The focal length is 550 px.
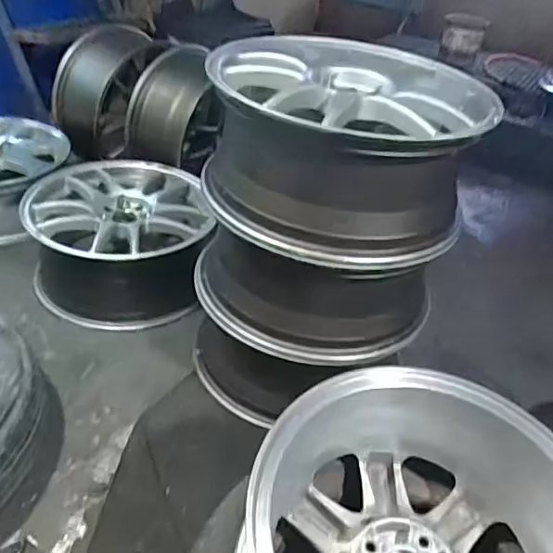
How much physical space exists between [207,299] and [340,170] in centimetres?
41.5

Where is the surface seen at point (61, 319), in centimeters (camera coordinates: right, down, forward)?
(-49.0, 9.8, 126.4)

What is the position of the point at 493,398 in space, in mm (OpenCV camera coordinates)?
(277, 156, 709)

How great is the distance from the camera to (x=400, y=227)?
2.895 ft

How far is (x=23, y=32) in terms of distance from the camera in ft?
5.751

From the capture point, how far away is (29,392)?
2.939 ft

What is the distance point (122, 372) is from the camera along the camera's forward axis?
1.148 meters

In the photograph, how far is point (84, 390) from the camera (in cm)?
110.3

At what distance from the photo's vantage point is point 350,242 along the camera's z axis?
2.788 ft

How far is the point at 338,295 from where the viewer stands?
986mm

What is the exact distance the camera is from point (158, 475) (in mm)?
954

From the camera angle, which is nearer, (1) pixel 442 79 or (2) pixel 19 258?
(1) pixel 442 79

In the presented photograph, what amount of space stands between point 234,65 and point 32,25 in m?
1.272

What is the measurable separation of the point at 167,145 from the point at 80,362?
2.166 ft

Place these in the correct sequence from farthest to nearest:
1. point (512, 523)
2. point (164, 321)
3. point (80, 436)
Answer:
point (164, 321), point (80, 436), point (512, 523)

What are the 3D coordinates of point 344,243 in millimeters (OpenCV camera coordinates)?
(104, -50, 842)

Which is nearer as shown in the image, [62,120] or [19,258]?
[19,258]

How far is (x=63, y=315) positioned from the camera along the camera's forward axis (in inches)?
50.55

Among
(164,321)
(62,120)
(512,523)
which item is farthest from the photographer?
(62,120)

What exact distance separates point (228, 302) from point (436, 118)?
48.3cm

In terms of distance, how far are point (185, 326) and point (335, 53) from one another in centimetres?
65.7

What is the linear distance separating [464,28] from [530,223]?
3.466ft

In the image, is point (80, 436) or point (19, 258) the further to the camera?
point (19, 258)
